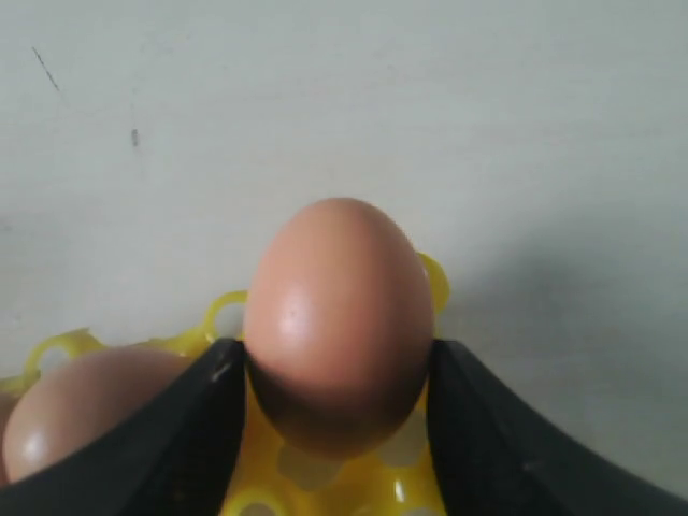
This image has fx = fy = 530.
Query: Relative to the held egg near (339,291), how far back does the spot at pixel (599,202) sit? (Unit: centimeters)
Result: approximately 7.9 centimeters
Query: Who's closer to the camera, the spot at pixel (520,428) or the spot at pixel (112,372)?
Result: the spot at pixel (520,428)
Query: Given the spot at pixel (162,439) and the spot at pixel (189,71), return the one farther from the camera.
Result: the spot at pixel (189,71)
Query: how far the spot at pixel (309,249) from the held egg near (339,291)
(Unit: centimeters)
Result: approximately 1.1 centimeters
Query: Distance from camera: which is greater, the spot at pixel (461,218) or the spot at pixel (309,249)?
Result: the spot at pixel (461,218)
